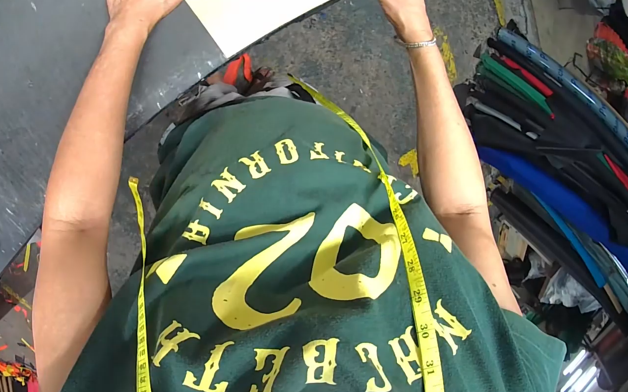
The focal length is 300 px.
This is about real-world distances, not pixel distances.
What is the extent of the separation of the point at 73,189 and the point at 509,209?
269.6 centimetres

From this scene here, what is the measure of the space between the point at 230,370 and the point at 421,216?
199mm

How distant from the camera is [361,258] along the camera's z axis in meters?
0.21

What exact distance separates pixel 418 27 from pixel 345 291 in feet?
1.10

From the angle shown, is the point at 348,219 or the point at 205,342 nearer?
the point at 205,342

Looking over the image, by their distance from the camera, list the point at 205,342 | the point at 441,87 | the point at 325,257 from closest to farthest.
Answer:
the point at 205,342, the point at 325,257, the point at 441,87

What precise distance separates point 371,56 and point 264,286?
1.39m

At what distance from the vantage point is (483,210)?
1.115ft

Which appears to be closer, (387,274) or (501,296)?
(387,274)

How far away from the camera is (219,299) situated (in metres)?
0.20

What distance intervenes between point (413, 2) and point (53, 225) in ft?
1.60

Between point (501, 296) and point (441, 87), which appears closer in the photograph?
point (501, 296)

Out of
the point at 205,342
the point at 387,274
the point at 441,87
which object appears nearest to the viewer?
the point at 205,342

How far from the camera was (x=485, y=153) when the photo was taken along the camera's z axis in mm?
1971

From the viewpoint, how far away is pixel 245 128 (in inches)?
11.26

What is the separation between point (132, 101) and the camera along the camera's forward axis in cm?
33.6

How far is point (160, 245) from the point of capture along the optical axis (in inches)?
10.32

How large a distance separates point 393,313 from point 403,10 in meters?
0.35

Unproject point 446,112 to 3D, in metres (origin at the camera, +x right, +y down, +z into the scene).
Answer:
(0.169, -0.102, 0.345)

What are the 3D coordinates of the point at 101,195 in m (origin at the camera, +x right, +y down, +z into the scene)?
(-0.209, 0.000, 0.247)

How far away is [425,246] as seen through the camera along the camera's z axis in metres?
0.22

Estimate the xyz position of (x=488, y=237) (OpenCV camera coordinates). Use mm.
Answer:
(207, 46, 309)

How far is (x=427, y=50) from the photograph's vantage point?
339 mm
